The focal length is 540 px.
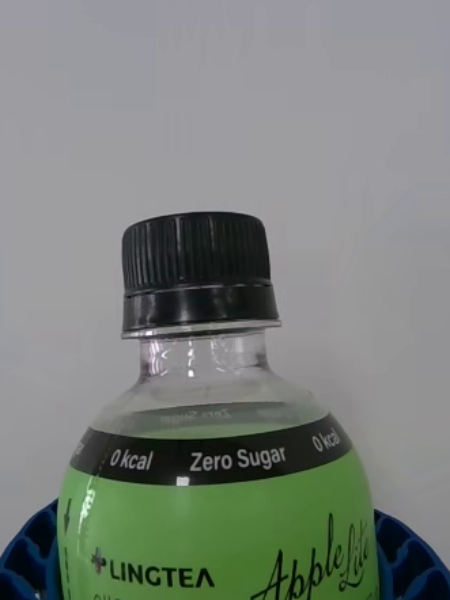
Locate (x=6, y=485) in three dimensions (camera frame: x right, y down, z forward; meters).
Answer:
(-0.109, 0.093, 0.259)

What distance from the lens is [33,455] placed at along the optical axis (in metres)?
0.254

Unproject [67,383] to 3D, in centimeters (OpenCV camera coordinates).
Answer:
(-7.4, 4.0, 24.8)

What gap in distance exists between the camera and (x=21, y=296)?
0.251 meters

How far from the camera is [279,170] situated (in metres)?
0.224

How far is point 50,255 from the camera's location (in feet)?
0.809

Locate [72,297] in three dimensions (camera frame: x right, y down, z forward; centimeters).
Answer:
(-7.0, -0.1, 24.5)

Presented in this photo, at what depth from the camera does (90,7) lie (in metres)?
0.242

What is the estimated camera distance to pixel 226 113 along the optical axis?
0.752 ft

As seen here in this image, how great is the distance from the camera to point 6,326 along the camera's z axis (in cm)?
25.3

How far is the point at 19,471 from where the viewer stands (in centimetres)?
25.6

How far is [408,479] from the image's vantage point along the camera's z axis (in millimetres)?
213
